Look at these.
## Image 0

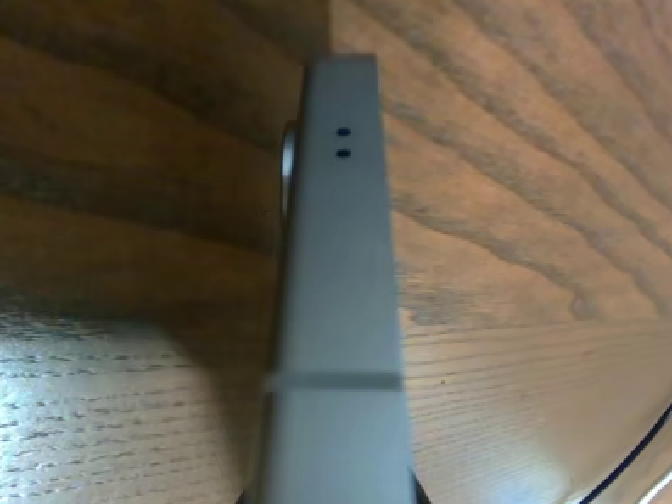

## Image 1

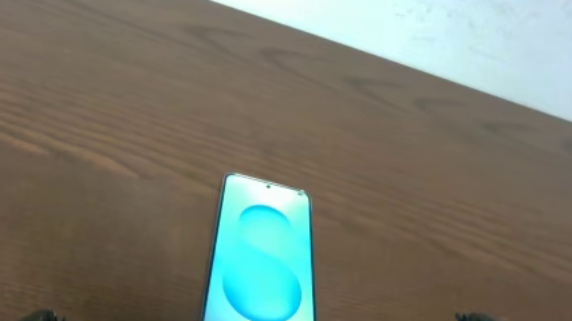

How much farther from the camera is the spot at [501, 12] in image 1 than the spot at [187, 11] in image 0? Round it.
21 in
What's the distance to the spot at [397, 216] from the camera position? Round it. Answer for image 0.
4 in
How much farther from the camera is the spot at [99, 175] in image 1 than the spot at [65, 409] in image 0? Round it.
8 in
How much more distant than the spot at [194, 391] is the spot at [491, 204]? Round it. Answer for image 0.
1 in
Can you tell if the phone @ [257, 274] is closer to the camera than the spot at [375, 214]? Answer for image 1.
Yes
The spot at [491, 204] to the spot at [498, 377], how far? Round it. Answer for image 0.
3 in
